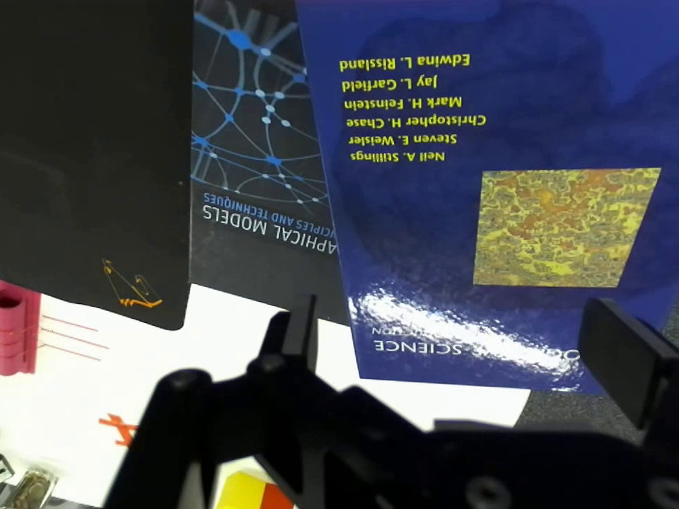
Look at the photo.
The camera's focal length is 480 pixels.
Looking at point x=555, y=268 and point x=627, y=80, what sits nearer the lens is point x=627, y=80.
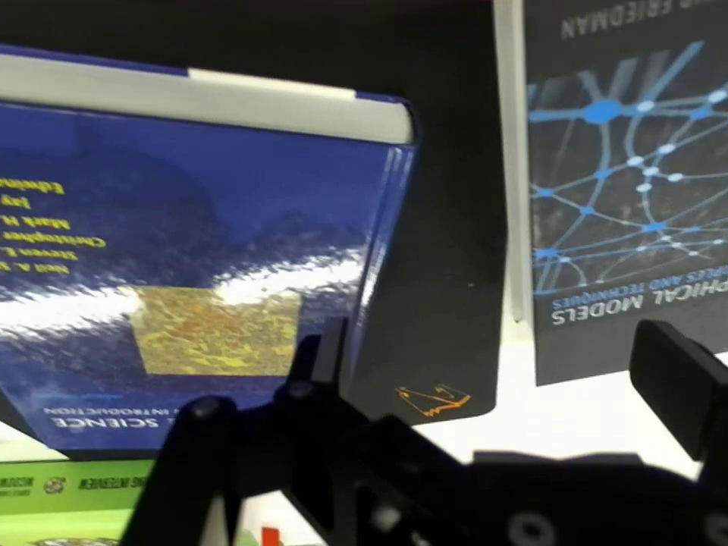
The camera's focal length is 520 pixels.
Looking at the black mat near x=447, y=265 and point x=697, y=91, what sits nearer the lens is point x=697, y=91.
